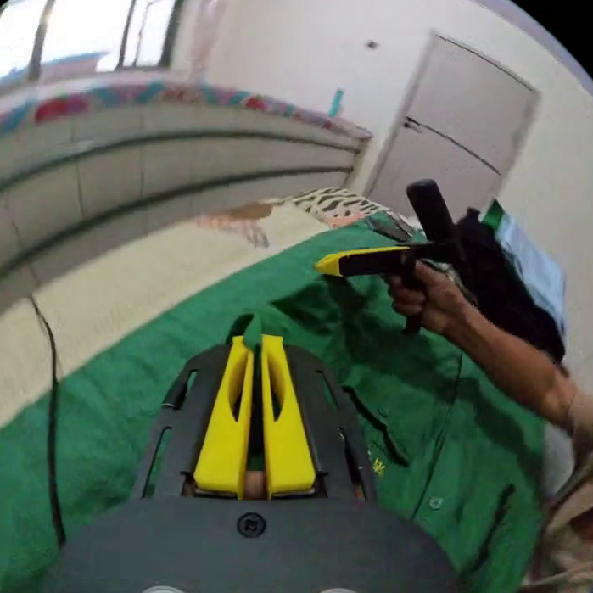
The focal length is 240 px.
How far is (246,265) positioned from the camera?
18.06 inches

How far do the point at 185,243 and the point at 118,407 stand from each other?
36.1 cm

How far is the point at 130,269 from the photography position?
1.211 ft

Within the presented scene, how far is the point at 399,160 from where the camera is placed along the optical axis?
2.115 m

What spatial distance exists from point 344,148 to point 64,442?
2420 millimetres

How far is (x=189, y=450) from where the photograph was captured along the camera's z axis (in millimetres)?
57

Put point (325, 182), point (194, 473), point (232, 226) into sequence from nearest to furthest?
1. point (194, 473)
2. point (232, 226)
3. point (325, 182)

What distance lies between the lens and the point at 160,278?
14.47 inches

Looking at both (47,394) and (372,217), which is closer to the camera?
(47,394)

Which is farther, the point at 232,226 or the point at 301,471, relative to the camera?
the point at 232,226

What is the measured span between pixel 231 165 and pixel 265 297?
0.939 meters

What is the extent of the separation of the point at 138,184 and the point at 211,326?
0.732 meters

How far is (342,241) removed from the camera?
0.647 m

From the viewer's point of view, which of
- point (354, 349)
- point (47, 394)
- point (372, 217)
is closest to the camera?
point (47, 394)

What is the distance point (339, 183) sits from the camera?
2.321 meters

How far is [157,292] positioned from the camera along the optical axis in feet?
1.123

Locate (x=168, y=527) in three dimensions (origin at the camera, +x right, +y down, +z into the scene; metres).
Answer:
(-0.027, 0.051, 0.031)

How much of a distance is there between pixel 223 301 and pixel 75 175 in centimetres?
66.7

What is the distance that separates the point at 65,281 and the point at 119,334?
0.681 ft

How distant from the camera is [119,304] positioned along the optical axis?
0.990ft

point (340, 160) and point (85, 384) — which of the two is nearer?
point (85, 384)

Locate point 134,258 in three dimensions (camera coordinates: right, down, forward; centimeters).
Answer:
(-31.1, -8.7, 39.6)

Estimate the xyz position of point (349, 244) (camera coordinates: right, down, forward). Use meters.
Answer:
(0.144, -0.143, 0.647)
